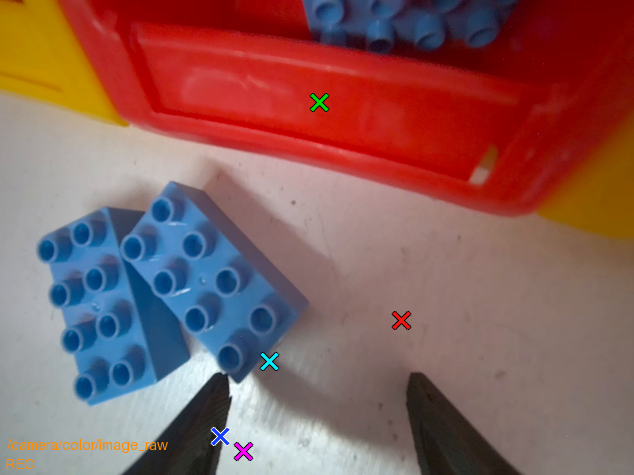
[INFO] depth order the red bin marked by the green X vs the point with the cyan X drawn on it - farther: the point with the cyan X drawn on it
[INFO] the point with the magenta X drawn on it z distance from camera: 0.109 m
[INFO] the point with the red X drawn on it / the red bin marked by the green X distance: 0.076 m
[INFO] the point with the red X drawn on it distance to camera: 0.101 m
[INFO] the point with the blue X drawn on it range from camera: 0.087 m
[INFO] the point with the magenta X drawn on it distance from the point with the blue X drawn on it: 0.030 m
